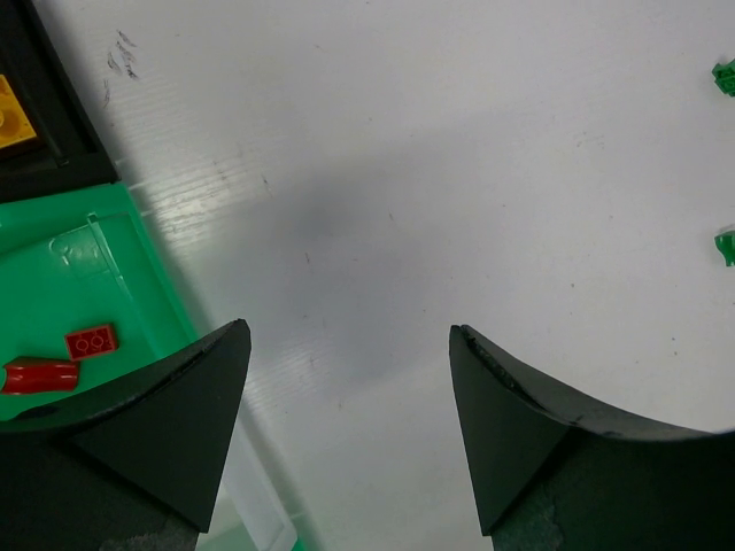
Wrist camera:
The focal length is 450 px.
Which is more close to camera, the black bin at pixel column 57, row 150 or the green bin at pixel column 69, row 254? Pretty sure it's the black bin.
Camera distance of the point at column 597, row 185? Approximately 35.3 cm.
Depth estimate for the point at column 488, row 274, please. Roughly 33.5 cm from the viewpoint.
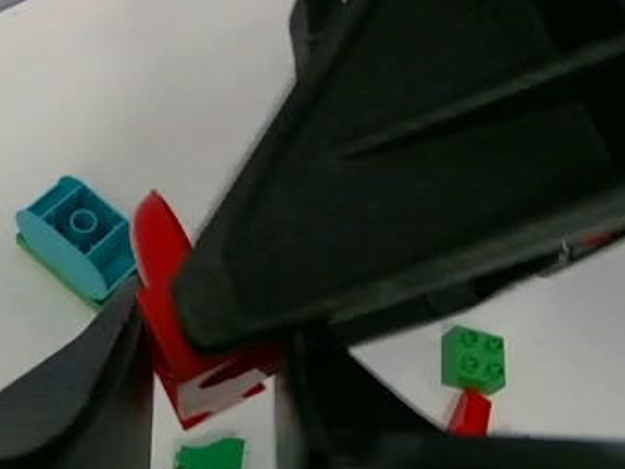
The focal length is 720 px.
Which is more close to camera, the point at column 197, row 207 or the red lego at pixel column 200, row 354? Pretty sure it's the red lego at pixel column 200, row 354.
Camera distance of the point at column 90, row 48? Approximately 46.8 cm.
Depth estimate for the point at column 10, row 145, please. Roughly 41.3 cm from the viewpoint.
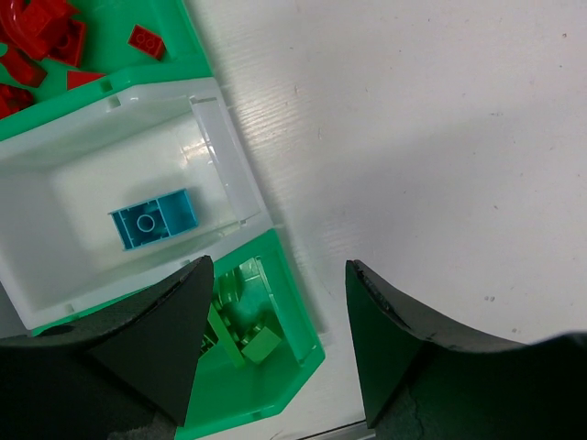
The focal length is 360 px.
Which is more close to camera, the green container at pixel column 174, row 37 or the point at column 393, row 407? Pretty sure it's the point at column 393, row 407.
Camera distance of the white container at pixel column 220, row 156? Approximately 25.8 cm.
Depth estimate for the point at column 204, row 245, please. Roughly 25.0 cm from the viewpoint.
